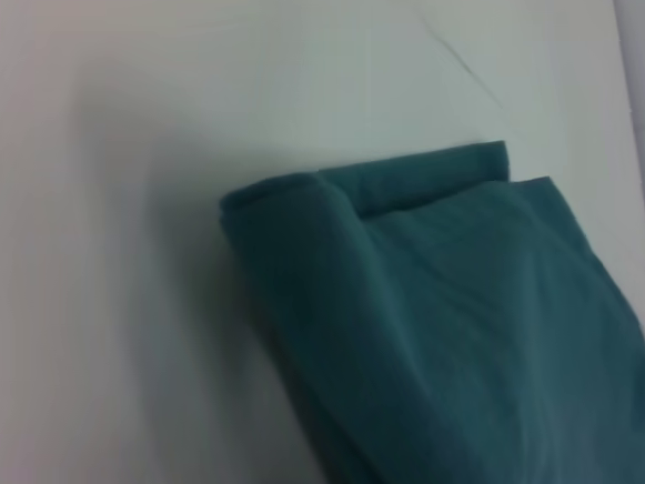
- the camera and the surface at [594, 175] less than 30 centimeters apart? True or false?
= false
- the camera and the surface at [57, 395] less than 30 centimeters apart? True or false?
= true
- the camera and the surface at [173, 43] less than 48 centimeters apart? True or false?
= true
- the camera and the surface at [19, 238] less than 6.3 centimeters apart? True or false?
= false
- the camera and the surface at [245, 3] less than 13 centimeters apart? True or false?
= false
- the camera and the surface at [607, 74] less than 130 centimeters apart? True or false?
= true
